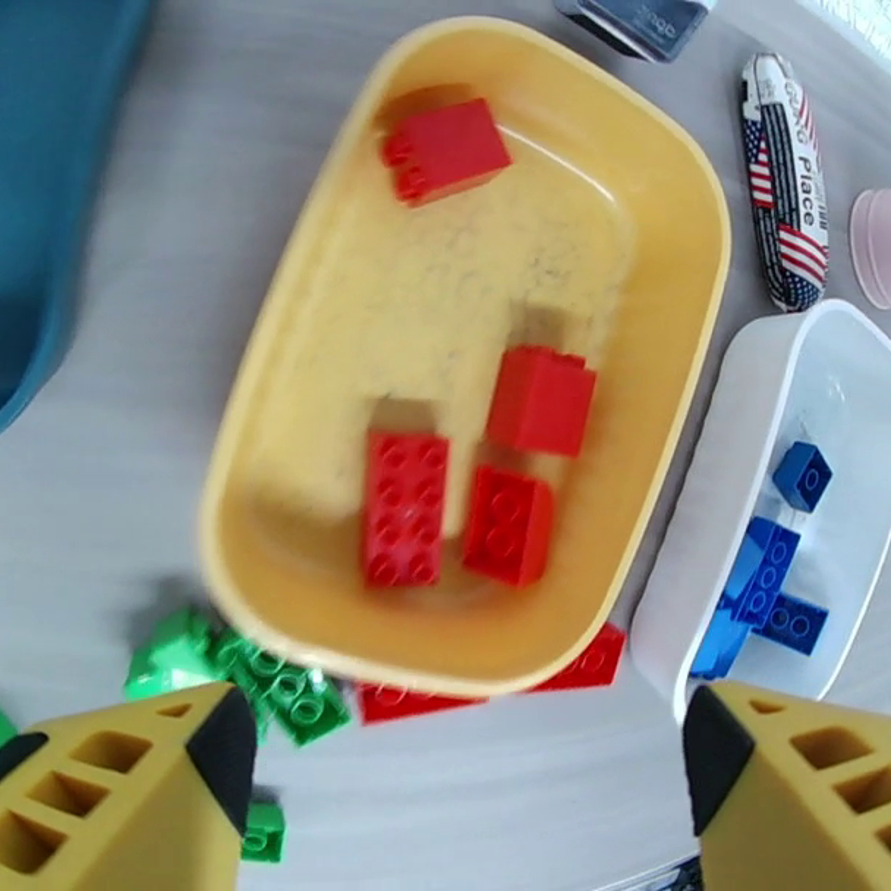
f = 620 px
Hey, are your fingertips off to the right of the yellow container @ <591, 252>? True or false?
False.

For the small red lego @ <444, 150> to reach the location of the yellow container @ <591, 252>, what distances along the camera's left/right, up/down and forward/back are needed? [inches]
Right: 2.7 inches, then down: 0.9 inches, then forward: 2.4 inches.

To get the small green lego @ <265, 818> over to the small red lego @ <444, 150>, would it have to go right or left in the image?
Right.

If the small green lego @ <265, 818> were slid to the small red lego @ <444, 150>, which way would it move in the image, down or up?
Up.

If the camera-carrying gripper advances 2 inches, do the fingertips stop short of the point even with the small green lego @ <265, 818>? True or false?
True.

